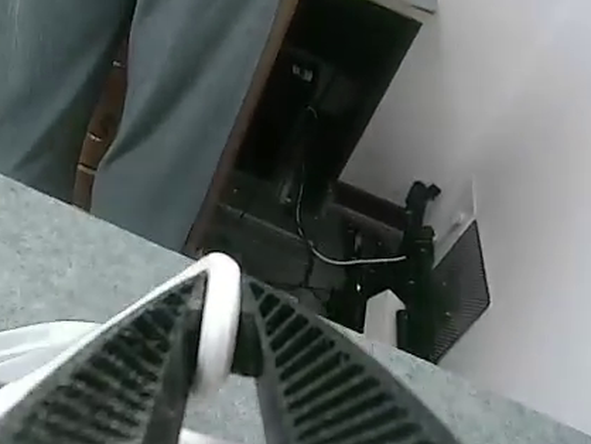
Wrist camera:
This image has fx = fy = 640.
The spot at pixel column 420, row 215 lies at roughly 1.89 meters from the camera.
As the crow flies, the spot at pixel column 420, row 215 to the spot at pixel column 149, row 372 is 1.83 meters.
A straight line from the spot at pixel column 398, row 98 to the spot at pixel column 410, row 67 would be 0.10 meters long.
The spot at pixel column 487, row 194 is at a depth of 1.55 meters.
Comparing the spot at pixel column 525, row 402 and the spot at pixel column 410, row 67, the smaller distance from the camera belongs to the spot at pixel column 525, row 402.
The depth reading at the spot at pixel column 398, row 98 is 1.83 meters.
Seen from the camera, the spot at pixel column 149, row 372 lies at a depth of 0.10 meters.
